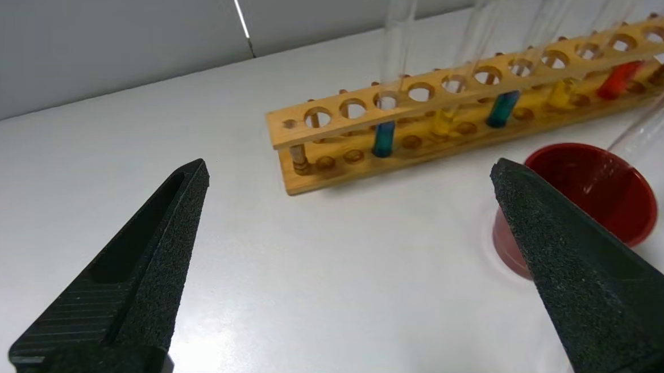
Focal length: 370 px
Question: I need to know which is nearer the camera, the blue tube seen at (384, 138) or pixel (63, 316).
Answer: I'd say pixel (63, 316).

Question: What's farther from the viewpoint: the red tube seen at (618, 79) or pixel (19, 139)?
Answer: Pixel (19, 139) is more distant.

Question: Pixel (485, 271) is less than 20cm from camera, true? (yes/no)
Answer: no

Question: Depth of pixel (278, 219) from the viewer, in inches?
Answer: It's roughly 14.1in from the lens.

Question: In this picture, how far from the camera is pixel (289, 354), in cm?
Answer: Around 29.5cm.

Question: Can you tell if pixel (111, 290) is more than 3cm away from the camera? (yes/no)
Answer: yes

